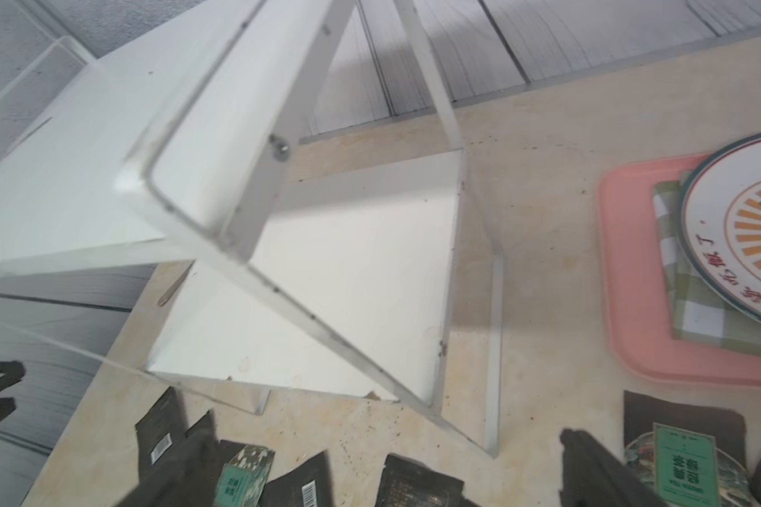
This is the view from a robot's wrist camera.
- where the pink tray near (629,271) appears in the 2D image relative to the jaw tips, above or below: above
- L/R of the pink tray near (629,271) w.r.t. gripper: right
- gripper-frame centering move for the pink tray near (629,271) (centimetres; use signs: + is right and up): [22.0, -11.2]
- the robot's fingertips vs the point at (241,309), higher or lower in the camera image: lower
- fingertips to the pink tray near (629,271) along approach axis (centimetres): 24.2
